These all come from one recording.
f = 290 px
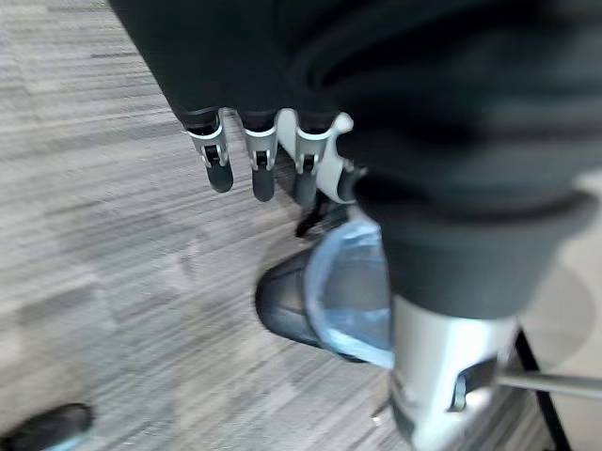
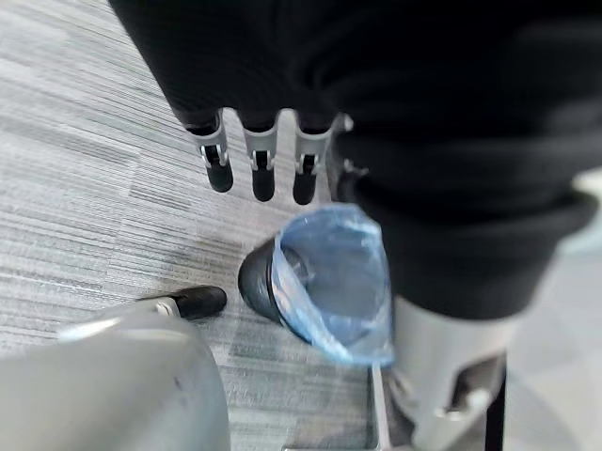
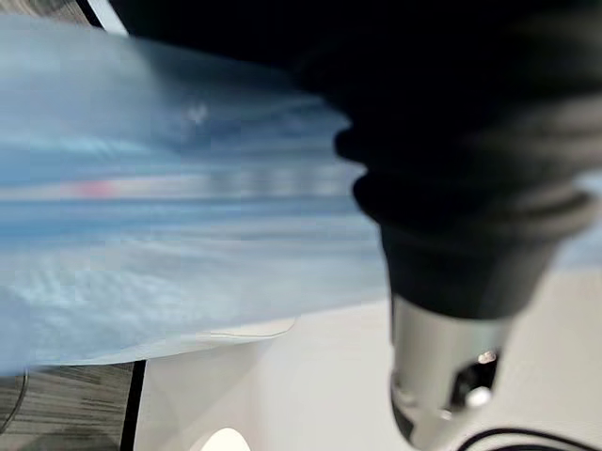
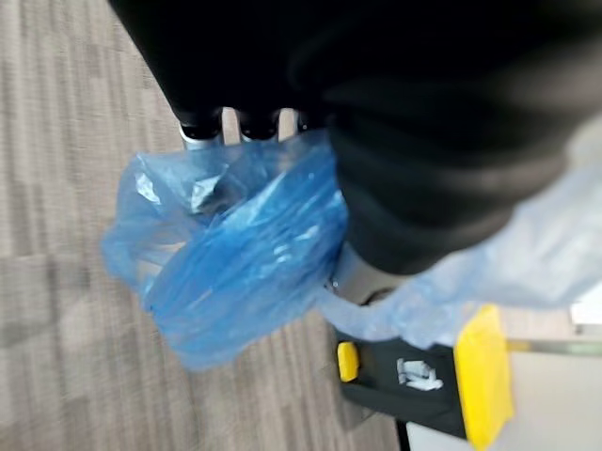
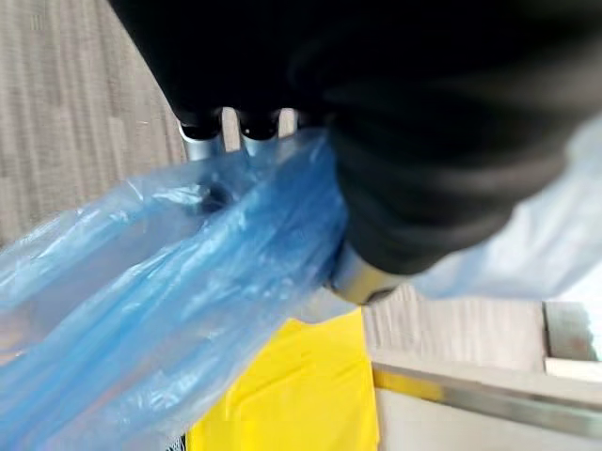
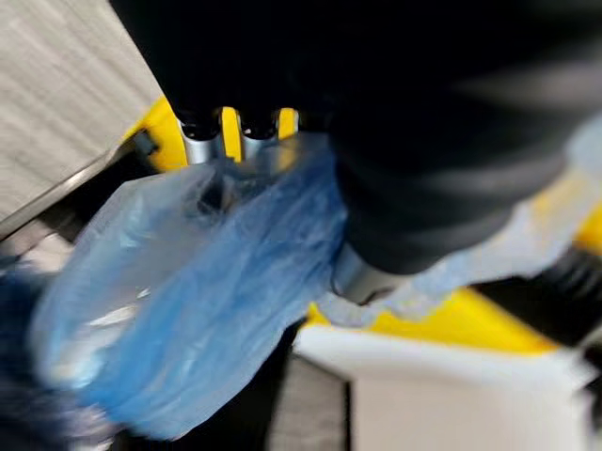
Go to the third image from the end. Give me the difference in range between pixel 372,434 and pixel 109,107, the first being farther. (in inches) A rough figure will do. 16 inches
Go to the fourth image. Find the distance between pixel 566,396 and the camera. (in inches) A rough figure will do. 33 inches
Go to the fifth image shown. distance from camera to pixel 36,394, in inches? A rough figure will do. 2 inches
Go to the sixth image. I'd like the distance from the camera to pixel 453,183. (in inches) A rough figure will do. 2 inches
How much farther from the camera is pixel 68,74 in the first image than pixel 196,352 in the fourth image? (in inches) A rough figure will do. 17 inches
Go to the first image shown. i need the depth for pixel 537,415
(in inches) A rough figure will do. 41 inches
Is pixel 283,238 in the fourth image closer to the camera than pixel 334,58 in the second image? No
